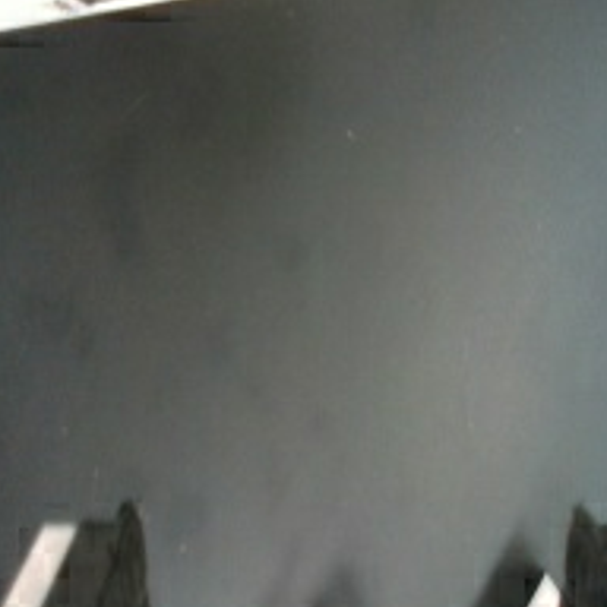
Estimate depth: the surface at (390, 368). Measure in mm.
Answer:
174
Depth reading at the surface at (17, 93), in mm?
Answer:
148
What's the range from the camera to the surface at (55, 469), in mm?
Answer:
163
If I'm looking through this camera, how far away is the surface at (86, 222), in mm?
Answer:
155
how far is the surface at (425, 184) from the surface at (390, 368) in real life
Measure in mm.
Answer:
38
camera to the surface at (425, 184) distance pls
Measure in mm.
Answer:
167
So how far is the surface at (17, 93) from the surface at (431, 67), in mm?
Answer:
126
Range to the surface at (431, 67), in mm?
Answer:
162
